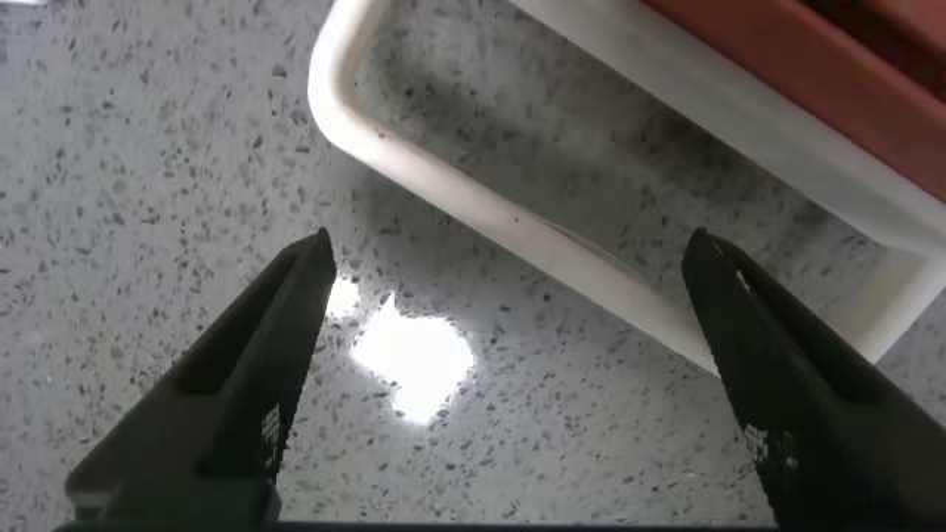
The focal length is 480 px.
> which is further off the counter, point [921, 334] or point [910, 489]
Point [910, 489].
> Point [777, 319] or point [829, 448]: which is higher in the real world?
Point [829, 448].
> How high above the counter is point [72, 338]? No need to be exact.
Roughly 0 millimetres.
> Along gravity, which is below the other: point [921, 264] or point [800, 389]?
Point [921, 264].
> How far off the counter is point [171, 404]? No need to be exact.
Roughly 88 millimetres.
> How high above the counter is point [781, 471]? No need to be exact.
Roughly 85 millimetres.
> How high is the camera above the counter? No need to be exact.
Roughly 153 millimetres.
